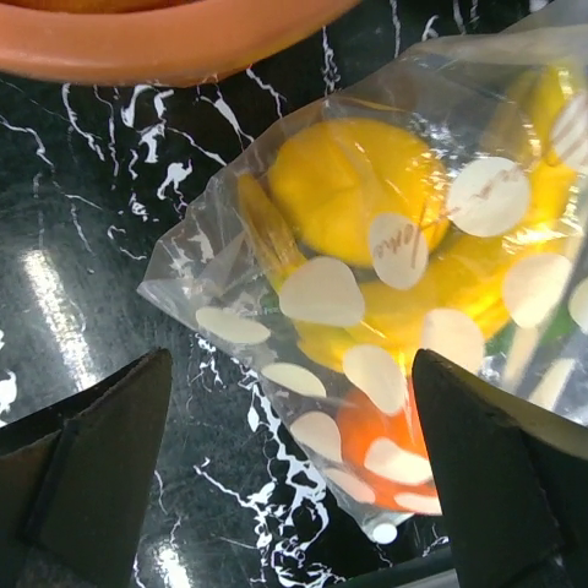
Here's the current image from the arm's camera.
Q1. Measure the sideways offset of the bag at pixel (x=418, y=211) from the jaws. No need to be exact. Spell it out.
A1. right by five centimetres

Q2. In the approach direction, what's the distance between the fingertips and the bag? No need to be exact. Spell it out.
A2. five centimetres

